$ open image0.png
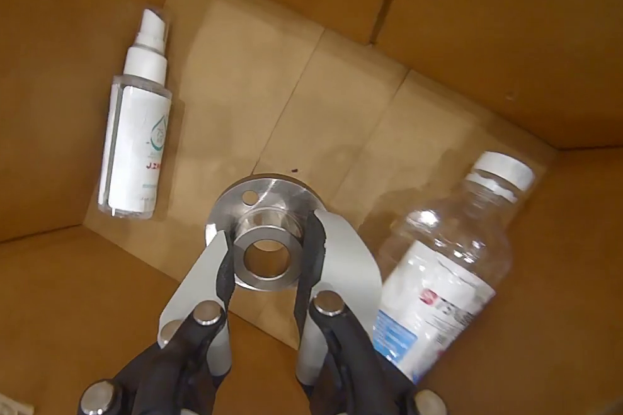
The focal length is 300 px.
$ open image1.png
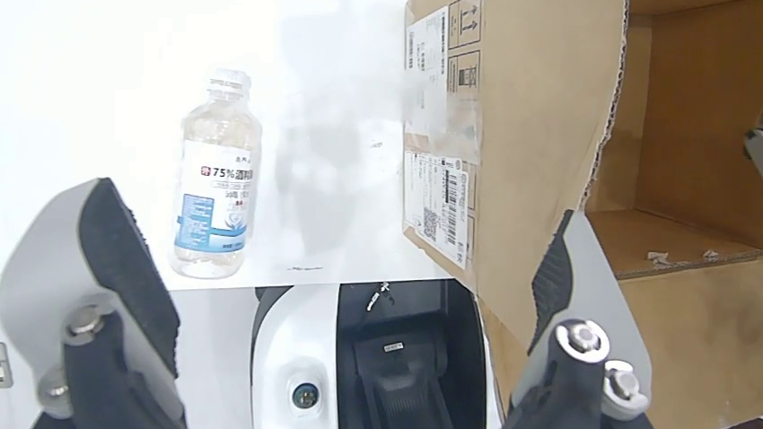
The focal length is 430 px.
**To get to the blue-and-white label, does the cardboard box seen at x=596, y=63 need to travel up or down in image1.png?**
Down.

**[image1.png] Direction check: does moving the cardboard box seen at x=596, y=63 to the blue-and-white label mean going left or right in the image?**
Left.

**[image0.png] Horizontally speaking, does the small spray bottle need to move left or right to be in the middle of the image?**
Right.

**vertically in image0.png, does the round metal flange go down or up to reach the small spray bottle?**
Up.

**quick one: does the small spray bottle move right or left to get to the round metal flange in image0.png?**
Right.

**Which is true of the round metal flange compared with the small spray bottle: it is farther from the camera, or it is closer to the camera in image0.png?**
Closer.

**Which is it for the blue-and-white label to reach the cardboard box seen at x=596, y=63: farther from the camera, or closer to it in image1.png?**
Closer.

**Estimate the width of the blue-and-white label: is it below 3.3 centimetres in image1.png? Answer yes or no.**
No.

